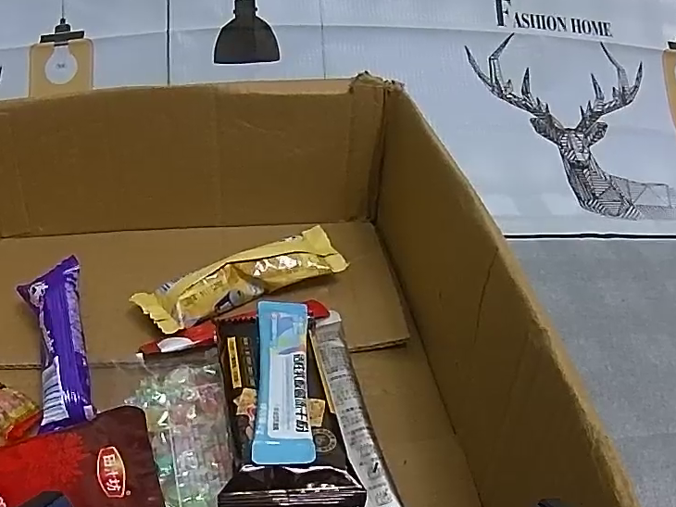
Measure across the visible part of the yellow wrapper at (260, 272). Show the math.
Actual size ~ 12.0 cm
Edge pixels: (145, 315), (333, 246)
Size in the image = sqrt((333 - 145)**2 + (315 - 246)**2) = 200 px
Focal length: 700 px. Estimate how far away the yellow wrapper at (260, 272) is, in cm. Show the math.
Distance = focal length * actual size / size in the image = 700 * 12.0 / 200 = 42.0 cm
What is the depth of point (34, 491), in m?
0.275
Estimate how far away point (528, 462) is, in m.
0.242
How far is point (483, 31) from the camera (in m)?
0.593
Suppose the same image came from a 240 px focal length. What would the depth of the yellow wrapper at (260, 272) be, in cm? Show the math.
Distance = focal length * actual size / size in the image = 240 * 12.0 / 200 = 14.4 cm
